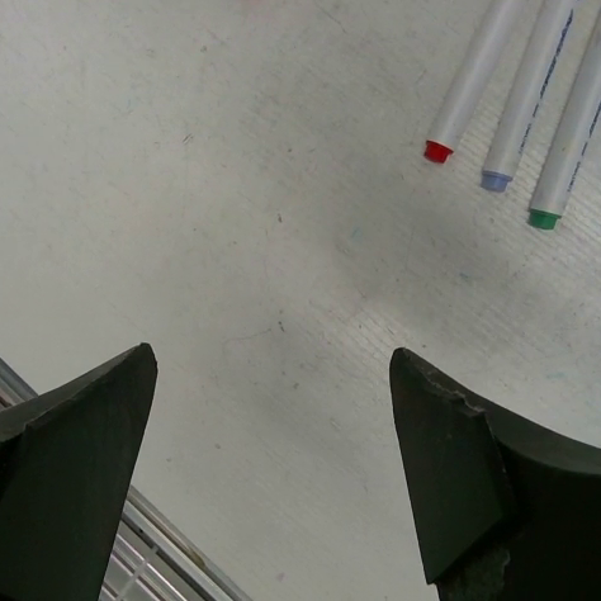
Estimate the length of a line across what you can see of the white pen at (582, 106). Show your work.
Real size ≈ 1.3 cm
Endpoints: (567, 101), (599, 113)
Apparent size = sqrt((599 - 567)^2 + (113 - 101)^2) = 34 px
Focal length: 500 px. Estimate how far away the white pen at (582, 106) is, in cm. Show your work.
Distance = focal length * real size / apparent size = 500 * 1.3 / 34 = 19.1 cm
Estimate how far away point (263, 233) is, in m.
0.261
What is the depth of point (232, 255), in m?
0.269
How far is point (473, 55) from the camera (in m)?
0.207
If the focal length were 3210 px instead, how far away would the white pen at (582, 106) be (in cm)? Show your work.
Distance = focal length * real size / apparent size = 3210 * 1.3 / 34 = 122.7 cm
